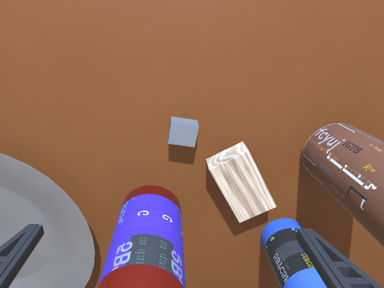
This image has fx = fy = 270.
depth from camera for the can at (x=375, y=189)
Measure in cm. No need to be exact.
16
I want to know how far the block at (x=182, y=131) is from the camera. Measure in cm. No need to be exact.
22
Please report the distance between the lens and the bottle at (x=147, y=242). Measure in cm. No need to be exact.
18
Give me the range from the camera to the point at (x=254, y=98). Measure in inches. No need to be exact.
9
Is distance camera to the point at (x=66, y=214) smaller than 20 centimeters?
Nope.
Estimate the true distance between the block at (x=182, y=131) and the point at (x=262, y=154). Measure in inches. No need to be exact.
3
